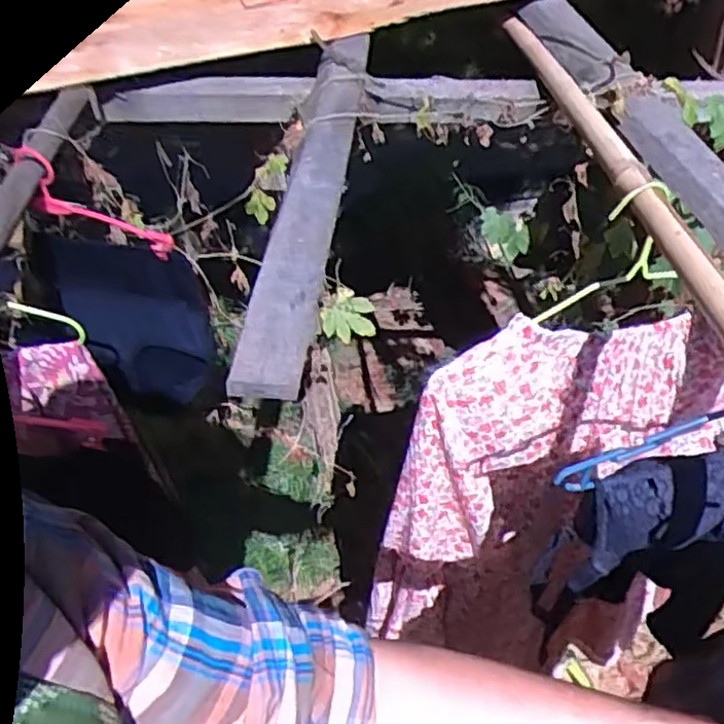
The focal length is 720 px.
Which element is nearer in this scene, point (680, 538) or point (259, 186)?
point (680, 538)

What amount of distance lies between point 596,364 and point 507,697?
449mm

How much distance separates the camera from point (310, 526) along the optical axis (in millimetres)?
1461

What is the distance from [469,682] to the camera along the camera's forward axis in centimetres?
39.7

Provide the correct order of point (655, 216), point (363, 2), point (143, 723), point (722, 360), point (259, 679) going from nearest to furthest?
1. point (143, 723)
2. point (259, 679)
3. point (655, 216)
4. point (722, 360)
5. point (363, 2)

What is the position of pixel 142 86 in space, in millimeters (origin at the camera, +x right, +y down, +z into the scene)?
(-242, -304, 789)

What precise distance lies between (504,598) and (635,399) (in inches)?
15.38

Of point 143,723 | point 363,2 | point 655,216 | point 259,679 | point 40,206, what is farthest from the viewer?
point 363,2

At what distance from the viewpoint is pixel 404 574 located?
98.3 centimetres

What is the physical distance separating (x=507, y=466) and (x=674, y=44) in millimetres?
802

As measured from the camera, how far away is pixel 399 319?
2.850 meters

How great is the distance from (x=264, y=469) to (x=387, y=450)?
33.4 centimetres

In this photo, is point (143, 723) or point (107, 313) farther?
point (107, 313)

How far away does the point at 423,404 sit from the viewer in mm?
767

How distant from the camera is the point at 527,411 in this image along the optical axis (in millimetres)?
787

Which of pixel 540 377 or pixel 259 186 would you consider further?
pixel 259 186

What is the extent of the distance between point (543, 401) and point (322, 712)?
0.510m

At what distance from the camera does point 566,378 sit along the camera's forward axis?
76.9 cm

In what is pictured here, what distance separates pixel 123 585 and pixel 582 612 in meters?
1.013

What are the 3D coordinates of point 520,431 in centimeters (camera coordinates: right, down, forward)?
(18.0, 7.9, 80.9)

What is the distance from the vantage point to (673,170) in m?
0.724

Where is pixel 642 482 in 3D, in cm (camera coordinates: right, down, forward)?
(22.9, 9.9, 58.4)

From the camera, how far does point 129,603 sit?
0.941ft
